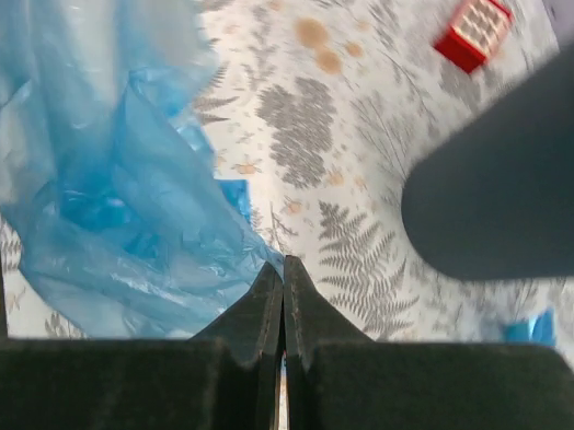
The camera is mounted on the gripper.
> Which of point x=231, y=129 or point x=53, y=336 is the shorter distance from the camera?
Point x=53, y=336 is closer.
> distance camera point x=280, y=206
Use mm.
Looks like 440 mm.
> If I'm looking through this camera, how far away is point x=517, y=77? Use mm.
It's roughly 562 mm from the lens.
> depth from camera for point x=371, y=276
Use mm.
Maybe 446 mm.
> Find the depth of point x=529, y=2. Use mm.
Close to 602 mm.
